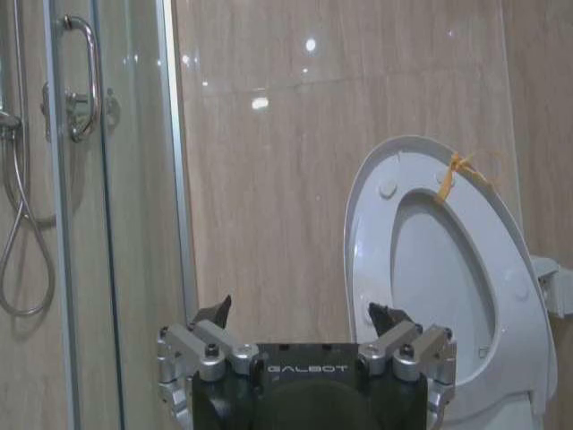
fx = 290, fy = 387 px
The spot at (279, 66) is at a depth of 0.927 m.
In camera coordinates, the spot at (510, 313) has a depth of 0.560 m.
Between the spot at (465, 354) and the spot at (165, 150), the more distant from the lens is the spot at (165, 150).
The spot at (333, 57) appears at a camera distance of 0.939 m.
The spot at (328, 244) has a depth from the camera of 0.909 m.
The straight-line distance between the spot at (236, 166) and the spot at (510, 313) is 0.740 m.
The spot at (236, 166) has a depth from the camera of 0.914 m.
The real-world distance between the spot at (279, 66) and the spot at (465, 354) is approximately 0.771 m.
